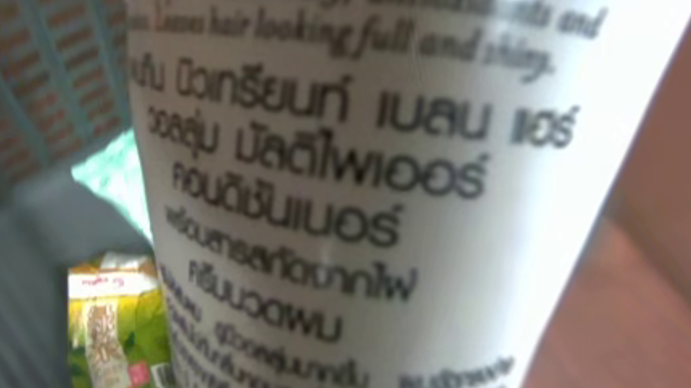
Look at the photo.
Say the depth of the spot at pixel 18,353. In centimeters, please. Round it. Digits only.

37

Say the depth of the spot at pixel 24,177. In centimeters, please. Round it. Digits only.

39

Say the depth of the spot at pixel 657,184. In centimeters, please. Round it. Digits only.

55

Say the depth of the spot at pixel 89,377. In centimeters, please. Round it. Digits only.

35

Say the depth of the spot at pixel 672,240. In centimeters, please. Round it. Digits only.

57

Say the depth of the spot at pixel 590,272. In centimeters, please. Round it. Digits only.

58

